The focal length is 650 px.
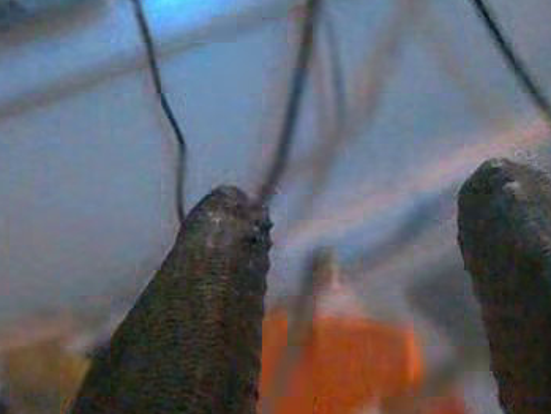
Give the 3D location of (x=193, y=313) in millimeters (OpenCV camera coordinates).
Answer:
(-9, 12, 73)

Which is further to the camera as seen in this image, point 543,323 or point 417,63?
point 417,63

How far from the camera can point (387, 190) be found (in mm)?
493

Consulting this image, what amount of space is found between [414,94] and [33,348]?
1.009 ft

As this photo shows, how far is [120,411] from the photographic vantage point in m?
0.06

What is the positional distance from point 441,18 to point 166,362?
1.460 ft

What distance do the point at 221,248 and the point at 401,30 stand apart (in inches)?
16.14

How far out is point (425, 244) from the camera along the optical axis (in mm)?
480

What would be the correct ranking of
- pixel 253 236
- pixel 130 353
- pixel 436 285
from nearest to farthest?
1. pixel 130 353
2. pixel 253 236
3. pixel 436 285

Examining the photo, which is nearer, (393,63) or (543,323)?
(543,323)

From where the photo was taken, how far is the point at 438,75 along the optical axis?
0.47m

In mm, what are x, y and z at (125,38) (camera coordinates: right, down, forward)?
(-94, -105, 403)

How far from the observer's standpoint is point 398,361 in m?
0.27

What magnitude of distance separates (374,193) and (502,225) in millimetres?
409

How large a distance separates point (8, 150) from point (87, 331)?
13.0cm

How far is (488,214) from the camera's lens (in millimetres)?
91

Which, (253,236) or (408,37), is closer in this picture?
(253,236)

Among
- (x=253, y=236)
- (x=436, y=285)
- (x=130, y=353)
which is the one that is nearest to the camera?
(x=130, y=353)

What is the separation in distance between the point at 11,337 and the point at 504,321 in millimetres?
423

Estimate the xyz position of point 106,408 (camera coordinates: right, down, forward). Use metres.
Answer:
(-0.016, 0.020, 0.065)

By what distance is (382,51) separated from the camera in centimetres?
45.9

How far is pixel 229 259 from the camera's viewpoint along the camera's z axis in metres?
0.08

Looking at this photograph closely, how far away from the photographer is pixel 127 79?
1.383ft
